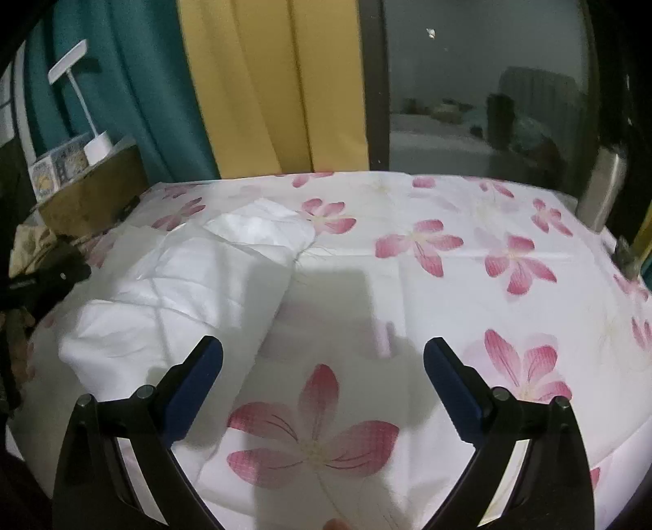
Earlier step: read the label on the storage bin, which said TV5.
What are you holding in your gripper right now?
Nothing; the gripper's fingers are open and empty.

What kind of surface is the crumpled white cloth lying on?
It lies on a surface covered by a white sheet printed with pink flowers.

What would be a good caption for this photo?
A robot gripper reaches over a white sheet with pink flowers, where a crumpled white cloth lies.

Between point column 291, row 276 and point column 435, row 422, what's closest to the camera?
Point column 435, row 422.

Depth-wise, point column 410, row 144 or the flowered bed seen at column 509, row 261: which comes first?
The flowered bed seen at column 509, row 261.

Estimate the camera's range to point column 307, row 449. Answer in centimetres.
12.4 cm.

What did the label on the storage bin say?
TV5

